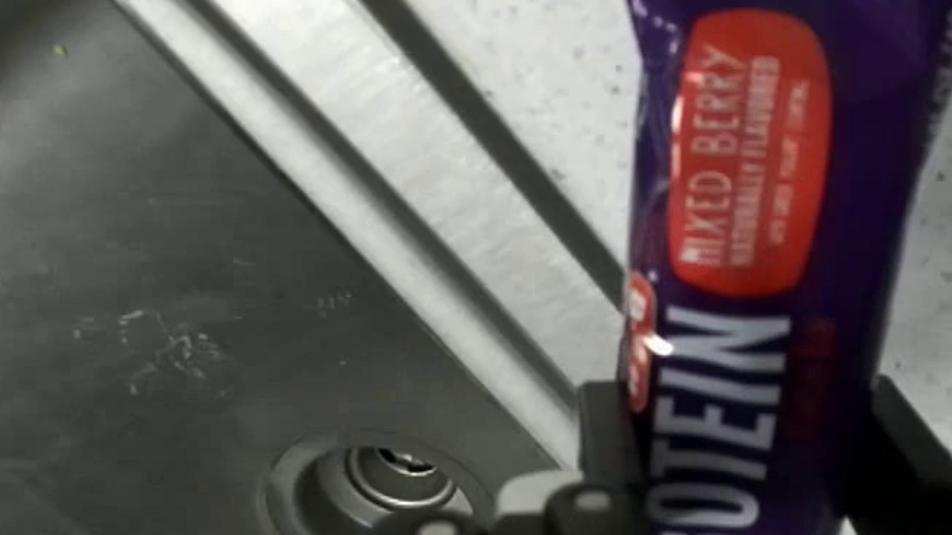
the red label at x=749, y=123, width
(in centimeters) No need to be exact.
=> Approx. 2 centimetres.
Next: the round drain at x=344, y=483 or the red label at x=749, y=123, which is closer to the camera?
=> The red label.
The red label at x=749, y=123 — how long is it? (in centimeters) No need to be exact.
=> Approx. 4 centimetres.
